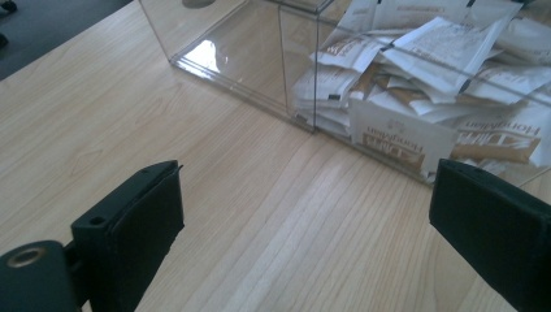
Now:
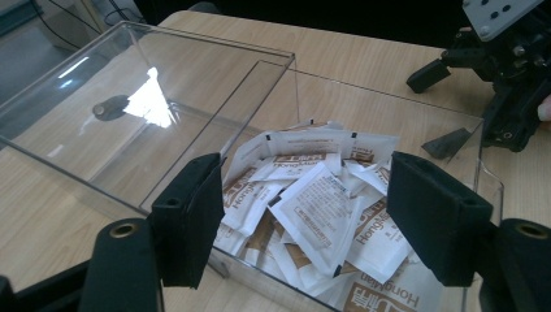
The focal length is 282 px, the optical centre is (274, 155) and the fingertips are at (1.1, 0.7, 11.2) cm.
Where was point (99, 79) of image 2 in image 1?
out of view
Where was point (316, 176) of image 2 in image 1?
[434, 25]
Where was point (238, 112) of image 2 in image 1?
out of view
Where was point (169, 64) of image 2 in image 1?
out of view
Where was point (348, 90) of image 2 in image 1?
out of view
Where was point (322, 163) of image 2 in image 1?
[440, 17]
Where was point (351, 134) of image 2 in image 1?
[467, 2]
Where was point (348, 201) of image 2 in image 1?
[477, 34]
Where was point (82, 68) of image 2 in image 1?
out of view
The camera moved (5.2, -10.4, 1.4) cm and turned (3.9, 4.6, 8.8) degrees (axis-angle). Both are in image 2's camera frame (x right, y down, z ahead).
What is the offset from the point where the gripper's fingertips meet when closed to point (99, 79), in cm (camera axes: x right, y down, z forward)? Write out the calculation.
Same point in image 1: out of view, so can't triangulate
Depth ~ 26.9 cm
Right of the camera = (x - centre x) * depth / focal length = (99 - 274) * 26.9 / 282 = -16.7 cm
Down from the camera = (y - centre y) * depth / focal length = (79 - 155) * 26.9 / 282 = -7.2 cm
Offset = (right, down, depth) - fingertips = (-16.7, -7.2, 26.9) - (1.1, 0.7, 11.2) = (-17.8, -7.9, 15.7) cm
Is that point where the fingertips would close? no
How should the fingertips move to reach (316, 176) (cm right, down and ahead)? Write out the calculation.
Same point in image 1: (434, 25)
Lens distortion: small
Corrected for the turn = (434, 25) rotated by (-3.9, -4.6, -8.8) degrees = (383, 32)
Parallax in y = 32 - 176 = -144 px
Pixels from centre = 32 - 155 = -123 px
Depth = (focal length * move down - pixels from centre * move ahead) / parallax = (282 * (-10.4) - (-123) * 1.4) / (-144) = (-2932.8 - (-172.2)) / (-144) = -2760.6 / (-144) = 19.2 cm
Right of the camera = (x - centre x) * depth / focal length = (316 - 274) * 19.2 / 282 = 2.9 cm
Down from the camera = (y - centre y) * depth / focal length = (176 - 155) * 19.2 / 282 = 1.4 cm
Offset = (right, down, depth) - fingertips = (2.9, 1.4, 19.2) - (1.1, 0.7, 11.2) = (1.8, 0.7, 8.0) cm
Is that point where the fingertips would close? no
